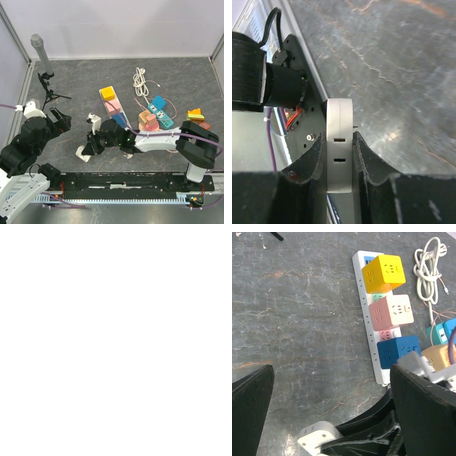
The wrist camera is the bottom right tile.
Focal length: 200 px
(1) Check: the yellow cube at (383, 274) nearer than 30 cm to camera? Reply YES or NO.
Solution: NO
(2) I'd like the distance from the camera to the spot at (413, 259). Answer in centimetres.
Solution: About 58.4 cm
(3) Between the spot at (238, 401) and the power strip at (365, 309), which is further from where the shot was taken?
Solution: The power strip at (365, 309)
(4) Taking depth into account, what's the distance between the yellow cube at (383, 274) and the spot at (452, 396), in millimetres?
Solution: About 342 mm
